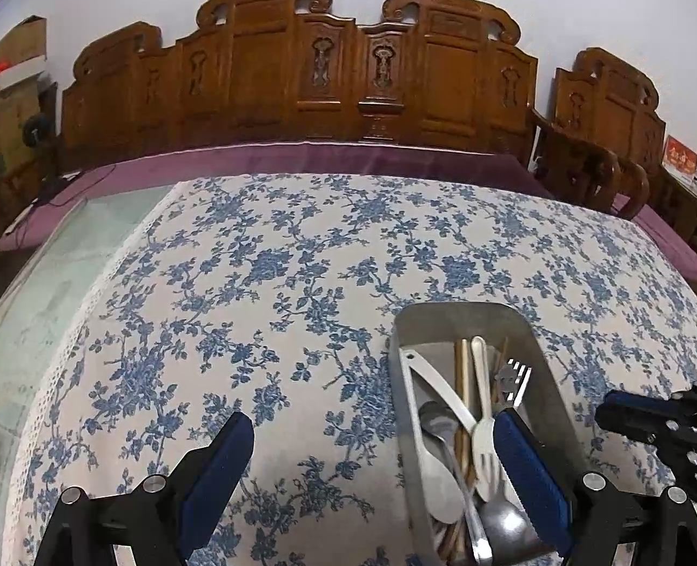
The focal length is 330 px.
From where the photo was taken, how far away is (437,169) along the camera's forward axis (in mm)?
928

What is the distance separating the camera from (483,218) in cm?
50.2

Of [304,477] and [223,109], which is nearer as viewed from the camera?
[304,477]

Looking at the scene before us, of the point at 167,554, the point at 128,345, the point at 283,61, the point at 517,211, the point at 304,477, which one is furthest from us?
the point at 283,61

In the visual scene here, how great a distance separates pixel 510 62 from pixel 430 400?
4.287 ft

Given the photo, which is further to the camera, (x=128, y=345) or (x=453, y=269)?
(x=453, y=269)

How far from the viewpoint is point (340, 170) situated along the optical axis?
0.895 metres

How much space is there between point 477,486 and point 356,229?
34.9 cm

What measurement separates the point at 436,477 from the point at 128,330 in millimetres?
333

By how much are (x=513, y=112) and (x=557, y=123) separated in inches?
8.60

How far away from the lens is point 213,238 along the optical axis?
1.423 feet

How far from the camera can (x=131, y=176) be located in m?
0.971

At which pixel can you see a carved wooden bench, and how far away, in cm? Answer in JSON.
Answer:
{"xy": [321, 75], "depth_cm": 103.7}

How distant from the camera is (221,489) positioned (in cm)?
8.6

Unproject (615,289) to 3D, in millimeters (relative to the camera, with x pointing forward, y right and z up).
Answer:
(390, 407, 5)

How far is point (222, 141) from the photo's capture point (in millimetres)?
1138

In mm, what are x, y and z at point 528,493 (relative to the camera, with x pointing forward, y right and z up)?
(80, 58, -67)

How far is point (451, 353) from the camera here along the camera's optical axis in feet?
0.962
